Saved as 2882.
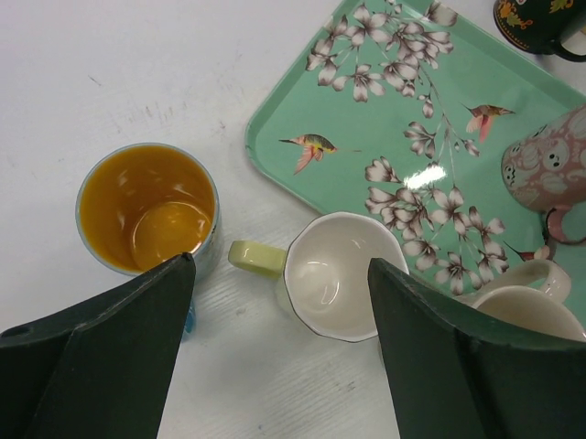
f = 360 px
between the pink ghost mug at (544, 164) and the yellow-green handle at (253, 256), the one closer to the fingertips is the yellow-green handle.
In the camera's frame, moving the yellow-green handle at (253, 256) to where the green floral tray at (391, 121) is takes 13.3 cm right, 13.2 cm up and 15.3 cm forward.
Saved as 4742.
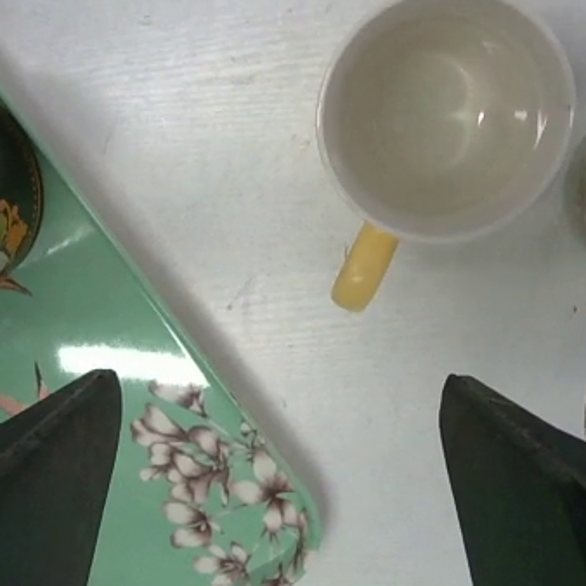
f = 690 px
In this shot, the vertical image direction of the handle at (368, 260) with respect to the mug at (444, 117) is down.
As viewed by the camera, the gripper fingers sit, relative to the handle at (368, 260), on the left.
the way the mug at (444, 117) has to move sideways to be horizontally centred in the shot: left.
